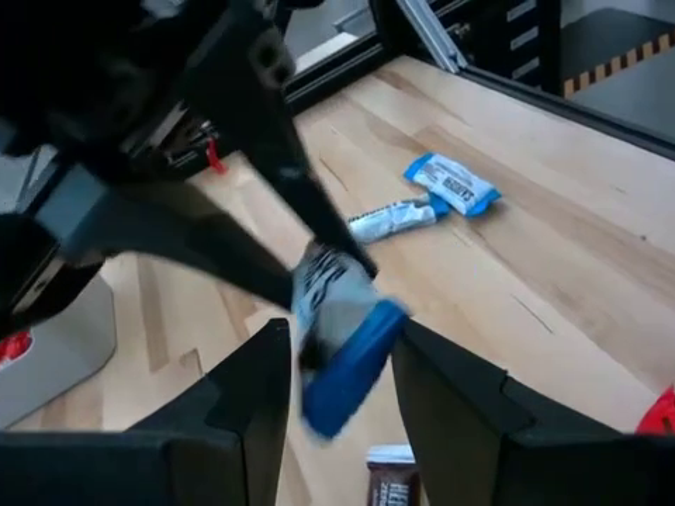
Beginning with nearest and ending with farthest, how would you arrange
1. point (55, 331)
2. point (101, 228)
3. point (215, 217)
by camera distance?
point (101, 228) → point (215, 217) → point (55, 331)

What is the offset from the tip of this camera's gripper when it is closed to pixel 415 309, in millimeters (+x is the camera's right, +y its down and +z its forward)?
(51, 18, 202)

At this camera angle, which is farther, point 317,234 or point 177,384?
point 177,384

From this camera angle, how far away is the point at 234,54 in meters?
0.110

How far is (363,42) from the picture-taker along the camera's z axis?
0.606 m

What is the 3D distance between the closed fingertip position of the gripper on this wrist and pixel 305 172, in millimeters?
48

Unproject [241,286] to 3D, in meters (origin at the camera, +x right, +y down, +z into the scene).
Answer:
(-0.030, 0.010, 0.137)

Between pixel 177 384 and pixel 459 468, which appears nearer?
pixel 459 468

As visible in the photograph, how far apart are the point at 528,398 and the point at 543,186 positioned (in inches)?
12.47

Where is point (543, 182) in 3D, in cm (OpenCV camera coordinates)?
(15.4, -5.3, 35.5)

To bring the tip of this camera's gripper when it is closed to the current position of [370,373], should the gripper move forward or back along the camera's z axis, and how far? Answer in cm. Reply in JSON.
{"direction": "back", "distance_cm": 1.9}

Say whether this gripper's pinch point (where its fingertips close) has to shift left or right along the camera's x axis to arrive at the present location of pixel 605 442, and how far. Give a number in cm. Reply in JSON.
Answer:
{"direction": "right", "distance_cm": 2.4}

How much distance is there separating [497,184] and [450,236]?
0.063 m

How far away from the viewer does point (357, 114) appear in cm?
52.8

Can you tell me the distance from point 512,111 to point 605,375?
0.880 feet

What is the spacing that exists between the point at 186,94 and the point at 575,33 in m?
2.437

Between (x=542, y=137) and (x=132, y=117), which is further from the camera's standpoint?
(x=542, y=137)

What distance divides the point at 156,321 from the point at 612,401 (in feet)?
1.103

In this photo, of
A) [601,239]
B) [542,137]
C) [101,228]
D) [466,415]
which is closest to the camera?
[466,415]

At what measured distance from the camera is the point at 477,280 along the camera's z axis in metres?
0.312

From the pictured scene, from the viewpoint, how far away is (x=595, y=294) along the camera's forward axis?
0.278m

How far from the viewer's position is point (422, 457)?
0.287ft

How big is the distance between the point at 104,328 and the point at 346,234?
1.070ft

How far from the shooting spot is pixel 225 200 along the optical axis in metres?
0.494

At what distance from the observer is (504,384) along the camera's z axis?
0.073 meters

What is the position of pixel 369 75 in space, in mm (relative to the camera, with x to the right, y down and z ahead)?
(39, -227, 588)

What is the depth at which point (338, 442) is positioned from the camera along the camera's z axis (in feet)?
0.866
